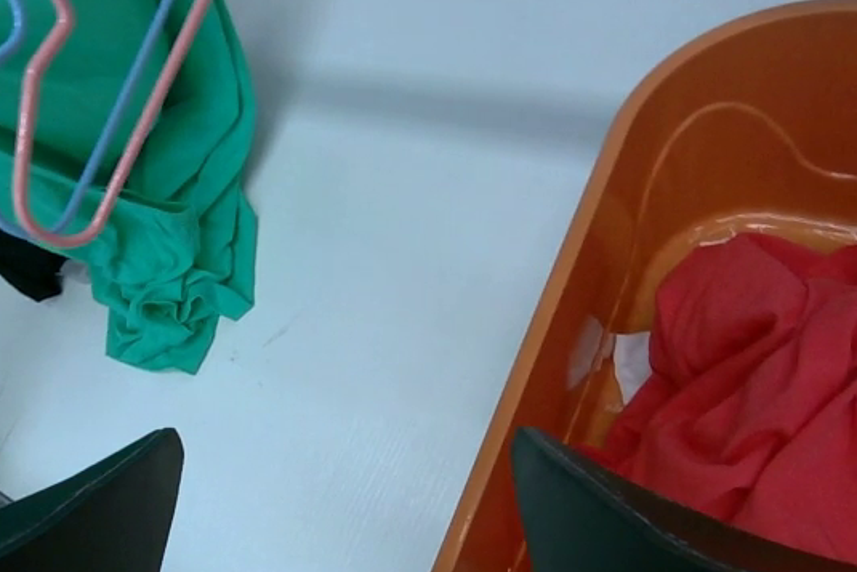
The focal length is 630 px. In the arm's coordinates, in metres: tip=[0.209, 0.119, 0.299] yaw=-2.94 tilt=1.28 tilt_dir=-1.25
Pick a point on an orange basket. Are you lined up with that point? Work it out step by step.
Orange basket: at (737, 138)
Going straight down, the gripper lands at: (460, 512)
Gap right in the picture ≈ 0.147 m
Gap up in the picture ≈ 0.193 m
Picture right, in the arm's axes = (cos(yaw), sin(yaw)) = (cos(-2.94), sin(-2.94)) = (-0.980, -0.200)
Picture up, in the arm's axes = (-sin(yaw), cos(yaw)) = (0.200, -0.980)
Move = gap right · picture right + gap up · picture up = 0.147 · (-0.980, -0.200) + 0.193 · (0.200, -0.980) = (-0.105, -0.219) m
Target = tip + move = (0.209, 0.119) + (-0.105, -0.219) = (0.104, -0.100) m
Distance to move = √((-0.105)² + (-0.219)²) = 0.243 m
Lined up (within 0.02 m)? 0.243 ≥ 0.02, so no
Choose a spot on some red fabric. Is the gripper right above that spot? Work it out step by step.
Red fabric: at (740, 430)
Going straight down, the gripper lands at: (460, 512)
Gap right in the picture ≈ 0.106 m
Gap up in the picture ≈ 0.023 m
Picture right, in the arm's axes = (cos(yaw), sin(yaw)) = (cos(-2.94), sin(-2.94)) = (-0.980, -0.200)
Picture up, in the arm's axes = (-sin(yaw), cos(yaw)) = (0.200, -0.980)
Move = gap right · picture right + gap up · picture up = 0.106 · (-0.980, -0.200) + 0.023 · (0.200, -0.980) = (-0.099, -0.044) m
Target = tip + move = (0.209, 0.119) + (-0.099, -0.044) = (0.110, 0.075) m
Distance to move = √((-0.099)² + (-0.044)²) = 0.108 m
Lined up (within 0.02 m)? 0.108 ≥ 0.02, so no
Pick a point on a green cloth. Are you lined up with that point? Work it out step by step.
Green cloth: at (172, 261)
Going straight down, the gripper lands at: (460, 512)
Gap right in the picture ≈ -0.258 m
Gap up in the picture ≈ 0.241 m
Picture right, in the arm's axes = (cos(yaw), sin(yaw)) = (cos(-2.94), sin(-2.94)) = (-0.980, -0.200)
Picture up, in the arm's axes = (-sin(yaw), cos(yaw)) = (0.200, -0.980)
Move = gap right · picture right + gap up · picture up = -0.258 · (-0.980, -0.200) + 0.241 · (0.200, -0.980) = (0.301, -0.185) m
Target = tip + move = (0.209, 0.119) + (0.301, -0.185) = (0.510, -0.066) m
Distance to move = √(0.301² + (-0.185)²) = 0.353 m
Lined up (within 0.02 m)? 0.353 ≥ 0.02, so no
